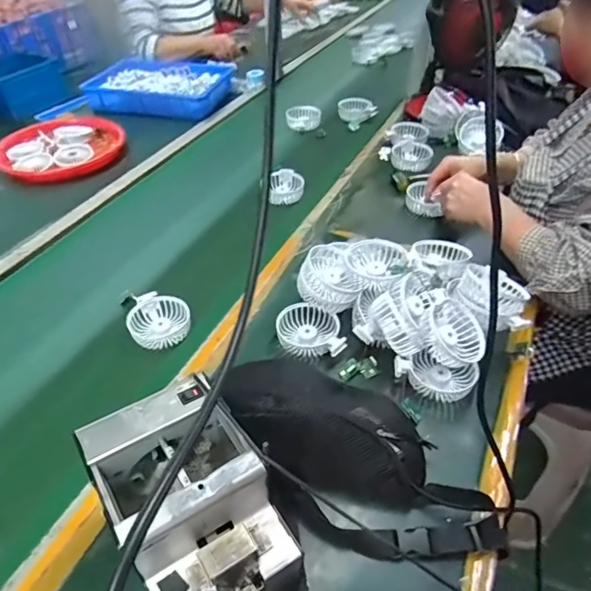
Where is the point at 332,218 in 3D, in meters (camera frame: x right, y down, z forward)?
(0.072, -0.142, 0.901)

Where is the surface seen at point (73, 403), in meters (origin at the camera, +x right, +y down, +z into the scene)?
(-0.300, 0.148, 0.608)

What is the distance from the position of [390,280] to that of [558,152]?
0.401 m

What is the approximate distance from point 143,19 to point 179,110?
462 mm

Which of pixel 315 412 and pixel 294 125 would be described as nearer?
pixel 315 412

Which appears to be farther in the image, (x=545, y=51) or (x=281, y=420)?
(x=545, y=51)

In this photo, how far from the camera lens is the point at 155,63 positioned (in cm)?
144.4

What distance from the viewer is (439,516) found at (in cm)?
47.6

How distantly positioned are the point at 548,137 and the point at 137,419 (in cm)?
82.3

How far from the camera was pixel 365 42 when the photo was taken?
65.83 inches

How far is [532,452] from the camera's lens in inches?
36.91

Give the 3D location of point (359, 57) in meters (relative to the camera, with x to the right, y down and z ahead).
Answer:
(0.201, -0.729, 1.532)

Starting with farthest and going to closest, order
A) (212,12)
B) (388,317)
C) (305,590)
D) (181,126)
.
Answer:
(212,12) → (181,126) → (388,317) → (305,590)

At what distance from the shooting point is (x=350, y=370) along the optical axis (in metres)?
0.618

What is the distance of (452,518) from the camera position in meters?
0.474

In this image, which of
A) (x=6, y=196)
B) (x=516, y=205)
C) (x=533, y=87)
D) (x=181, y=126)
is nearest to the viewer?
(x=516, y=205)

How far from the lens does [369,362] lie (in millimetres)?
623

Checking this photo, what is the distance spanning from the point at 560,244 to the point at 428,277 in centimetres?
20.1

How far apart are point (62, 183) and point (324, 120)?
0.649m

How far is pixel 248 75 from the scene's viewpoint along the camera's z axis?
1354 mm

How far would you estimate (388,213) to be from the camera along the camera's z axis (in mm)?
929

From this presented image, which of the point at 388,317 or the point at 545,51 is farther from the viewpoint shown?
the point at 545,51

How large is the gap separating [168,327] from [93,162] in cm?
61.0
